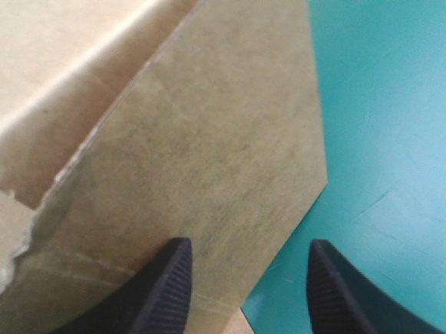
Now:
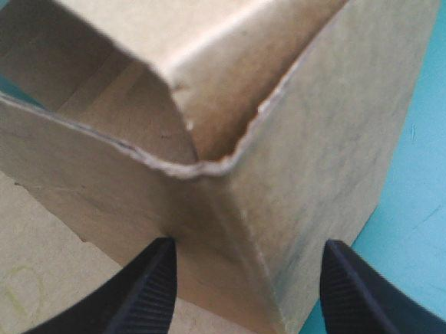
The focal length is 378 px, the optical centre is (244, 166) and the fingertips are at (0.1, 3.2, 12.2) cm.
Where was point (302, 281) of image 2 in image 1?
[225, 267]
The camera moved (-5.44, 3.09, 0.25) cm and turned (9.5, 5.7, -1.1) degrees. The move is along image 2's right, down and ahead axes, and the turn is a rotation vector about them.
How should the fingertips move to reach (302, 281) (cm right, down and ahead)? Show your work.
In image 1: (225, 267)
Lens distortion: small
Corrected for the turn = (225, 267) rotated by (-9.5, -5.7, 1.1) degrees = (182, 339)
Shift in x = 182 − 302 = -120 px
Pixels from centre = 182 − 244 = -62 px
Depth = (focal length × move right − pixels from centre × move ahead) ÷ shift = (378 × (-5.44) − (-62) × 0.25) ÷ (-120) = (-2056.32 − (-15.5)) ÷ (-120) = -2040.82 ÷ (-120) = 17.0 cm
Right of the camera = (x − centre x) × depth ÷ focal length = (302 − 244) × 17.0 ÷ 378 = 2.6 cm
Down from the camera = (y − centre y) × depth ÷ focal length = (281 − 166) × 17.0 ÷ 378 = 5.2 cm
Offset = (right, down, depth) − fingertips = (2.6, 5.2, 17.0) − (0.1, 3.2, 12.2) = (2.5, 2.0, 4.8) cm
If I closed now, would that point be between the fingertips? no
